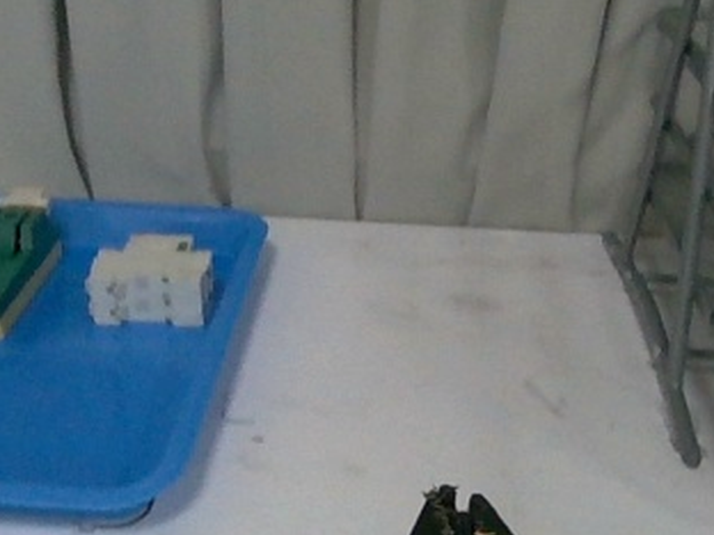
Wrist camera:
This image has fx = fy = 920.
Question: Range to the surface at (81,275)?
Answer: Approx. 68.5 centimetres.

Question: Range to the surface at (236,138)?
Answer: Approx. 72.4 centimetres.

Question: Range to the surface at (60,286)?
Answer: Approx. 67.0 centimetres.

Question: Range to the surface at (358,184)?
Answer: Approx. 75.8 centimetres.

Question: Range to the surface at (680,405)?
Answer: Approx. 53.9 centimetres.

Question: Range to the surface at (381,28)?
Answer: Approx. 67.2 centimetres.

